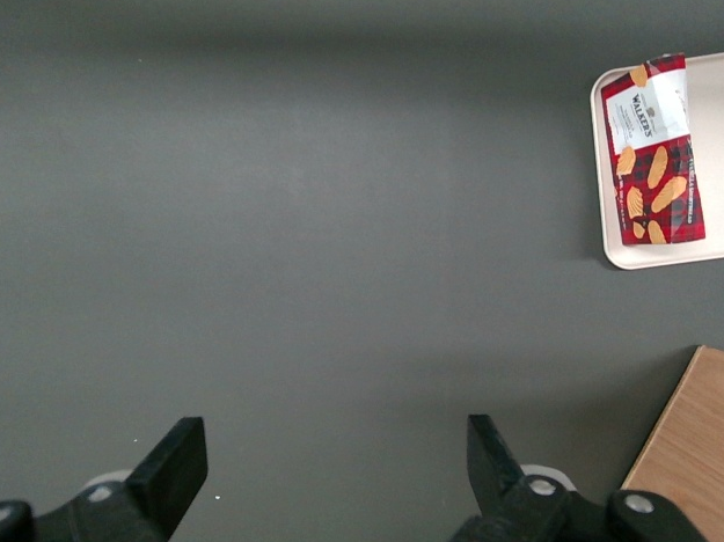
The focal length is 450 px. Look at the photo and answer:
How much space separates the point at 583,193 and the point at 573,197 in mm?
13

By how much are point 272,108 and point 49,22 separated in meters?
0.33

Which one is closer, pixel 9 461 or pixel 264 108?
pixel 264 108

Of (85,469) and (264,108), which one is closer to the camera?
(264,108)

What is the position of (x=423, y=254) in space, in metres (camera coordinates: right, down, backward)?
(0.085, -0.023, -0.625)

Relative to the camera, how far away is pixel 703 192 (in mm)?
600

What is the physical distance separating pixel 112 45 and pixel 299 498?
2.282 feet

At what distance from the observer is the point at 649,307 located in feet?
2.02

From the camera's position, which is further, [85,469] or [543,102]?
[85,469]

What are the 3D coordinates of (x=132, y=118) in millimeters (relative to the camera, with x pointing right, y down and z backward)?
(-319, -212, -627)

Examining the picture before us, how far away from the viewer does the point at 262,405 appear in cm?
65.3

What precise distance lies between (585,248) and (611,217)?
53mm

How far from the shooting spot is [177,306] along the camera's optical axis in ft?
2.12

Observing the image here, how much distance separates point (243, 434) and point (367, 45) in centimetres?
57.6

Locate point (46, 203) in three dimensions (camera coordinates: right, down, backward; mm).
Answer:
(-450, -97, -642)

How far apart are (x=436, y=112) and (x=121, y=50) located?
0.44 metres

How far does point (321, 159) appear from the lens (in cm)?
62.0

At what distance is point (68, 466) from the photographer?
0.68 m

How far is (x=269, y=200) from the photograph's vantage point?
2.062 feet

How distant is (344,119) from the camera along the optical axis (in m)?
0.61

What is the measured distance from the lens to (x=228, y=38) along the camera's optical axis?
61.2 cm
